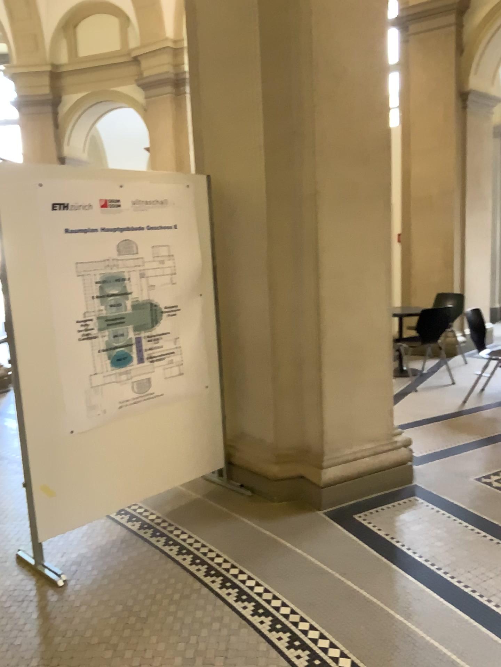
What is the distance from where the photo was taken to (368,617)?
2275mm

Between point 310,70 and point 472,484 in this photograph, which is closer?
point 310,70

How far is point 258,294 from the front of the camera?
328 cm

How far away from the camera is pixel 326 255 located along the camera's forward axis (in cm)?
315

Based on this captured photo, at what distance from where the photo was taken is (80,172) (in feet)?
8.91

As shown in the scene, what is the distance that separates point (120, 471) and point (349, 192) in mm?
1991

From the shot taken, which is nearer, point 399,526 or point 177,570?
point 177,570

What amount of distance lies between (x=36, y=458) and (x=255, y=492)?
1.33m

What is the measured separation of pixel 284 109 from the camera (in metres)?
3.07

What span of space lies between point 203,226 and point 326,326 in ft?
3.05

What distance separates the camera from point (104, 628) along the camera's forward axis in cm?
229

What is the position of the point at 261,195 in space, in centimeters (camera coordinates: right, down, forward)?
(5, -76, 314)

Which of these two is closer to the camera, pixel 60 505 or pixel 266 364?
pixel 60 505

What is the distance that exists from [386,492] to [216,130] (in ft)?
7.84

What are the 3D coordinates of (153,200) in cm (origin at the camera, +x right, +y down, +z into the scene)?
(-52, -70, 301)

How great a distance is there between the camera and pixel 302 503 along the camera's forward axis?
324 cm

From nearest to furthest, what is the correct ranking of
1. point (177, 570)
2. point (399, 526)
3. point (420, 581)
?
point (420, 581) → point (177, 570) → point (399, 526)

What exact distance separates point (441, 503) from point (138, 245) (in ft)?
7.30

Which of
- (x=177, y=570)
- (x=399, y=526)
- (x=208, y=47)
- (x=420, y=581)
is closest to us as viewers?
(x=420, y=581)

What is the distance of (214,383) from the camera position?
11.5 feet

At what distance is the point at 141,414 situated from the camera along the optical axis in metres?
3.07

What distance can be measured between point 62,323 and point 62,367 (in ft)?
0.71

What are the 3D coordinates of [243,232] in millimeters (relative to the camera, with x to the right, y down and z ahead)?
(-53, -592, 3326)
